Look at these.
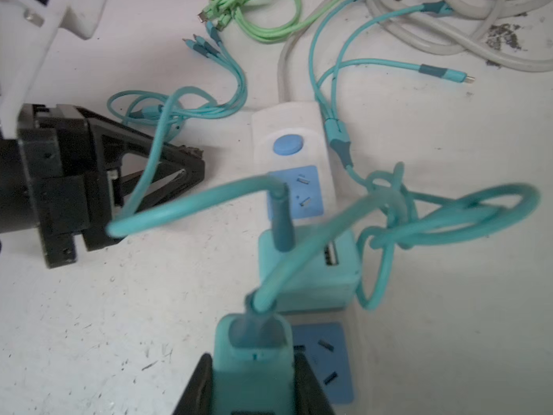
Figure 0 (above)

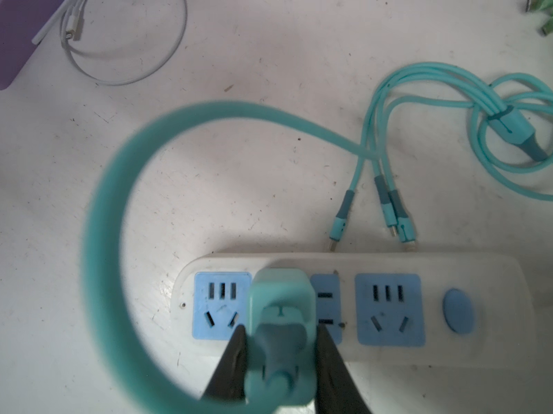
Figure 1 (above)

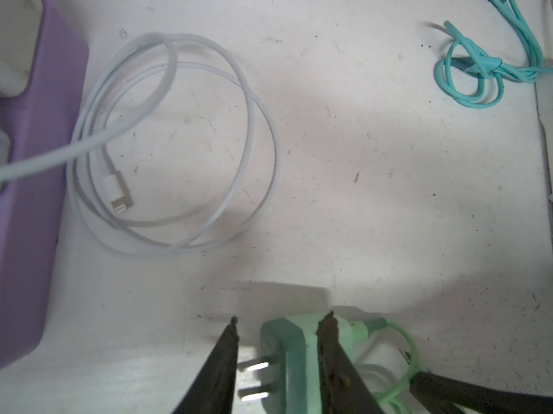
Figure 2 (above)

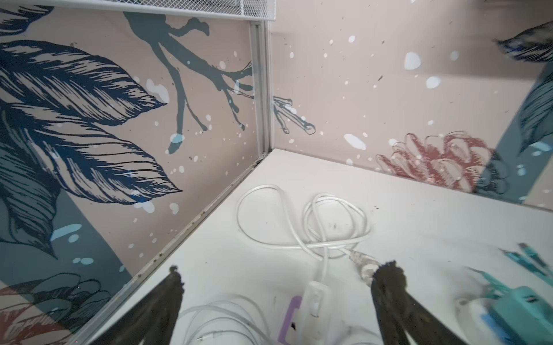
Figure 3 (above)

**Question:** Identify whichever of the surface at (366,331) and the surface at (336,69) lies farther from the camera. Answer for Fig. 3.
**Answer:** Measured from the camera, the farther of the surface at (366,331) and the surface at (336,69) is the surface at (336,69).

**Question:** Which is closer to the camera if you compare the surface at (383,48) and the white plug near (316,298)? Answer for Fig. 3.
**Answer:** Between the surface at (383,48) and the white plug near (316,298), the one that comes first in depth is the white plug near (316,298).

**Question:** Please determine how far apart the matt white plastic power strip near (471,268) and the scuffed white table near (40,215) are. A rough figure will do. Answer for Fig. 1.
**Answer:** A string stretched from the matt white plastic power strip near (471,268) to the scuffed white table near (40,215) would measure 295 mm.

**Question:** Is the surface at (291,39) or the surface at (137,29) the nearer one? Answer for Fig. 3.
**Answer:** Comparing how far the surface at (291,39) and the surface at (137,29) are from the camera, the nearer is the surface at (137,29).

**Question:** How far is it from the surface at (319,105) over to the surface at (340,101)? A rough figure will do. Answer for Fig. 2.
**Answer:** The direct distance between the surface at (319,105) and the surface at (340,101) works out to 17 mm.

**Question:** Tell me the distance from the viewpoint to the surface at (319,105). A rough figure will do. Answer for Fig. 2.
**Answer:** The surface at (319,105) lies at roughly 164 mm from the camera.

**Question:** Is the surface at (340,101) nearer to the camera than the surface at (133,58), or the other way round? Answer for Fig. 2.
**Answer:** Between the surface at (340,101) and the surface at (133,58), the nearer to the camera turns out to be the surface at (133,58).

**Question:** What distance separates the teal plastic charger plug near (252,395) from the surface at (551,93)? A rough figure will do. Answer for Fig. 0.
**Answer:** The vector from the teal plastic charger plug near (252,395) to the surface at (551,93) has a length of 275 mm.

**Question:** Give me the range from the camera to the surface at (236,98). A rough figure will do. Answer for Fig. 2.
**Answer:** The camera sees the surface at (236,98) at a depth of 149 mm.

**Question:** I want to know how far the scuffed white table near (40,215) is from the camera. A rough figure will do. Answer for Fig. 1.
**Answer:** The scuffed white table near (40,215) sits 185 mm from the camera.

